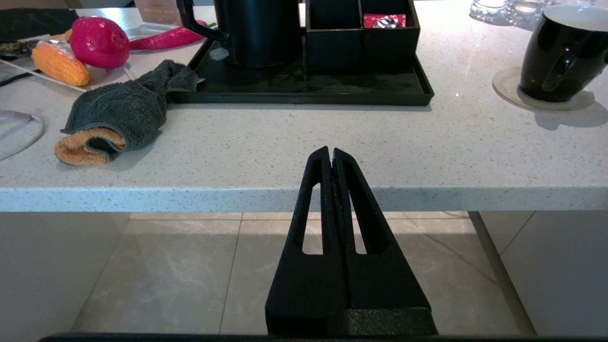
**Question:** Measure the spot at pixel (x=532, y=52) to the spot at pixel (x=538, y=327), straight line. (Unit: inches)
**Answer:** 40.8

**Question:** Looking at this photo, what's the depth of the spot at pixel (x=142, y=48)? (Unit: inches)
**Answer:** 22.3

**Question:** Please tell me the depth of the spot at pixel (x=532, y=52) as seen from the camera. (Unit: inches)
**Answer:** 15.5

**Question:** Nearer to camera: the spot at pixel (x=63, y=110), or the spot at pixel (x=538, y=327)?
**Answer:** spot at pixel (x=63, y=110)

